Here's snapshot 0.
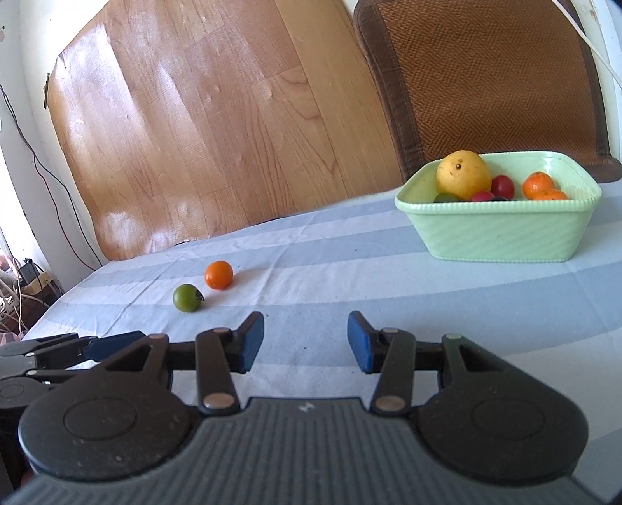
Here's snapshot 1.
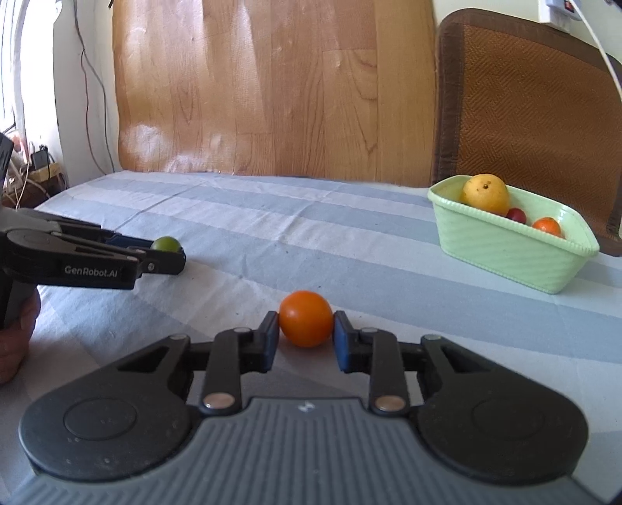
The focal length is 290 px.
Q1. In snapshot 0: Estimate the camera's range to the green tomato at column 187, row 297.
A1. I'd say 27.0 cm.

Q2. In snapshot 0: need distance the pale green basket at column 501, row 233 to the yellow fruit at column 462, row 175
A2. Estimated: 10.6 cm.

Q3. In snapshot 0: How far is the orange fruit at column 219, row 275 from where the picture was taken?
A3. Maybe 29.7 cm.

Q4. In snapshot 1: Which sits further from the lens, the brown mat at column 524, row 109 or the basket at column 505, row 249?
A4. It's the brown mat.

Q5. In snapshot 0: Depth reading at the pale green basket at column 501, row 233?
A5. 16.9 cm or so.

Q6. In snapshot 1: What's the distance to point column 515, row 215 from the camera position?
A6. Looks like 27.7 cm.

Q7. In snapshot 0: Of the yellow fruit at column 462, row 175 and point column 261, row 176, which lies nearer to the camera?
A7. Should be the yellow fruit at column 462, row 175.

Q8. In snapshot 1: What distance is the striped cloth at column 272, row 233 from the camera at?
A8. 28.9 cm.

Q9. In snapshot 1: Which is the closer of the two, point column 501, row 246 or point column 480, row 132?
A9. The nearer one is point column 501, row 246.

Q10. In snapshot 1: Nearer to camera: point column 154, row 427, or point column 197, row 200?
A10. The nearer one is point column 154, row 427.

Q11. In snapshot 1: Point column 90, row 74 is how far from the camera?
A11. About 55.6 cm.

